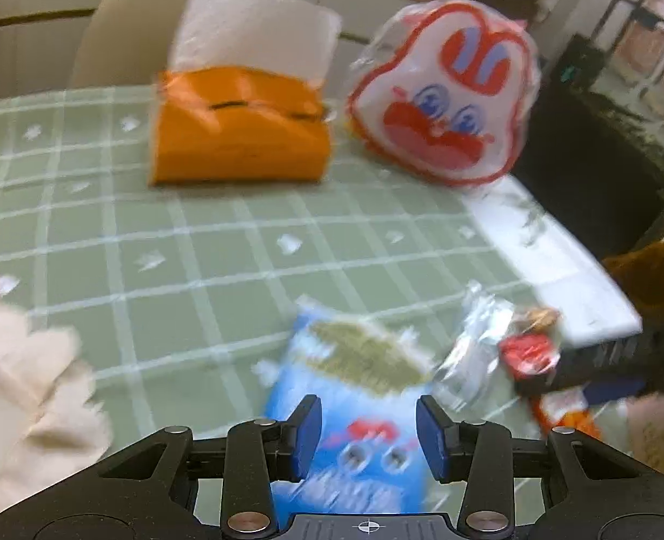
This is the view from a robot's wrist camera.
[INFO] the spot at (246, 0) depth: 0.263 m
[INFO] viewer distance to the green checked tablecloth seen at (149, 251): 0.245 m
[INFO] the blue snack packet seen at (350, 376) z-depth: 0.206 m
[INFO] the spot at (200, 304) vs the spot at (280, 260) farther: the spot at (280, 260)
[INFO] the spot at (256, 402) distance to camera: 0.197 m
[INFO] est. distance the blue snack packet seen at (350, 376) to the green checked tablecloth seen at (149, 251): 0.150 m
